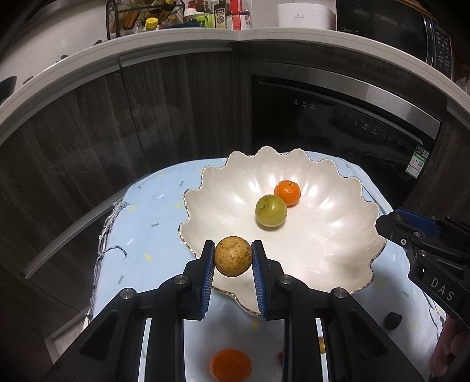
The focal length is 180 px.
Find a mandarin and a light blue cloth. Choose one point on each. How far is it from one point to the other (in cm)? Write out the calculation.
Mandarin: at (288, 192), depth ≈ 28.4 cm
Light blue cloth: at (147, 223), depth ≈ 29.3 cm
Difference across the image ≈ 24.7 cm
Depth difference = 29.3 − 28.4 = 0.9 cm
Straight-line distance = √(difference across the image² + depth difference²) = √(24.7² + 0.9²) = 24.7 cm
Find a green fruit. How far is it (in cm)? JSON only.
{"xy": [271, 210], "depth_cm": 24.7}
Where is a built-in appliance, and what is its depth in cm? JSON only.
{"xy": [337, 123], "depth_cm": 39.9}
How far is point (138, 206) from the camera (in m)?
0.322
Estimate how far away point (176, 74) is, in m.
0.376
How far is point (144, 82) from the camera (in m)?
0.331
